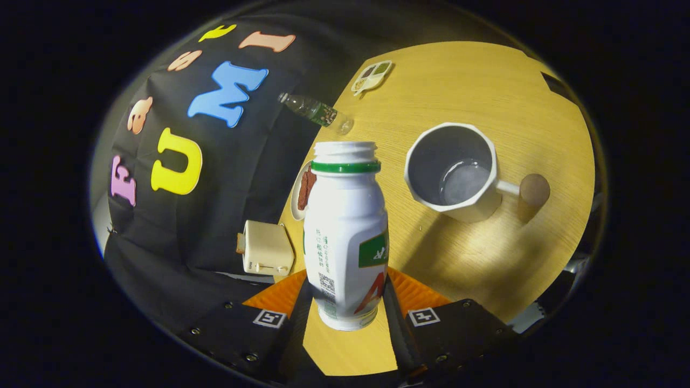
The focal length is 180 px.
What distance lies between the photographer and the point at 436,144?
149mm

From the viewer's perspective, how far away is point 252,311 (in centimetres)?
6.2

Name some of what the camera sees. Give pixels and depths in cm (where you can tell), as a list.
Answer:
- green neck ring [346, 167]
- white faceted mug [452, 171]: 18.2 cm

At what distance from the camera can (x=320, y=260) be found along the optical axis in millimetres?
94

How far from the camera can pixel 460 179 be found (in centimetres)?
17.4

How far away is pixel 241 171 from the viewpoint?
2.098ft

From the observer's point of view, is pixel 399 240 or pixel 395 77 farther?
pixel 395 77

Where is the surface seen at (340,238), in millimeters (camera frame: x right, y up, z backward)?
(-5, -21, -84)

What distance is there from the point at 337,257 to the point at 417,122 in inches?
12.32

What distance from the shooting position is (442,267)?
0.180m

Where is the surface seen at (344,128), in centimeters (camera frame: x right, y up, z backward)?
(-1.8, 23.1, -45.4)

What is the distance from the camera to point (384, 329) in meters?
0.196

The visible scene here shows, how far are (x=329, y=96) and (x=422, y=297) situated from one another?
89.8cm

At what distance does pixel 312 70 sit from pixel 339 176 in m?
0.888

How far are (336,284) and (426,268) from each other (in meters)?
0.153

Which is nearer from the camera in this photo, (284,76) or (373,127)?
(373,127)

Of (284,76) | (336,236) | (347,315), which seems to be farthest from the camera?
(284,76)

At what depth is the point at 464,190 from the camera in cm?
17.0
